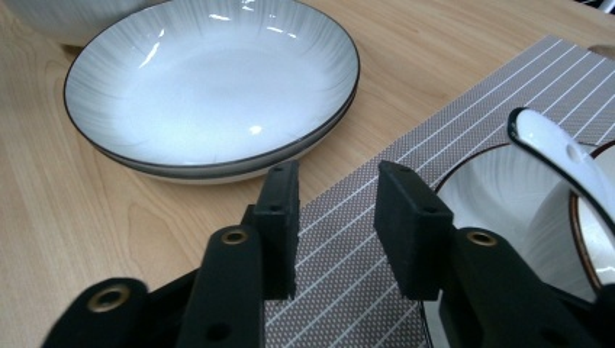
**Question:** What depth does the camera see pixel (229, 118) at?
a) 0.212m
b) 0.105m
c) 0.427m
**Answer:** a

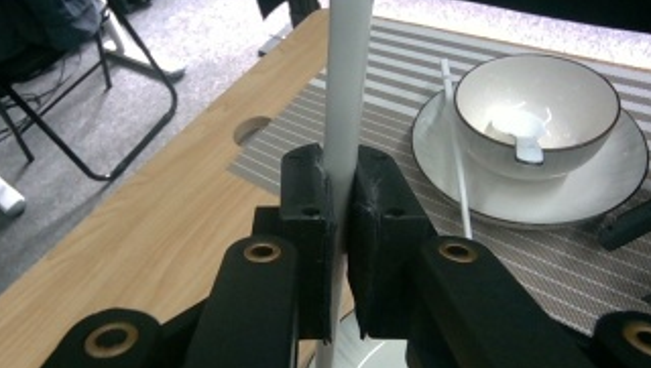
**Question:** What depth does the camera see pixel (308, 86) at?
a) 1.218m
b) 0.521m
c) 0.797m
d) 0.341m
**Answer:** b

